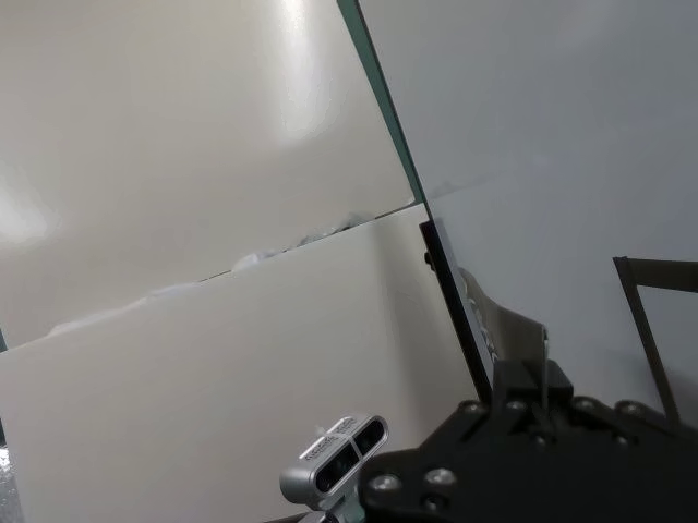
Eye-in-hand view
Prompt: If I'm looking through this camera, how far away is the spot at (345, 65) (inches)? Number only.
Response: 45.1

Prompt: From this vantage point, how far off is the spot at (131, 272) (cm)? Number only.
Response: 111.2

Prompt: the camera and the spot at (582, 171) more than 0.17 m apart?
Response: Yep

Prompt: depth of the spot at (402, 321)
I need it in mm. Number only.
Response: 1030

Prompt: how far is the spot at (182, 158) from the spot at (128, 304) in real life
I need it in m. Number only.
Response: 0.262

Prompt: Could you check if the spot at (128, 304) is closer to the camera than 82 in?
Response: Yep

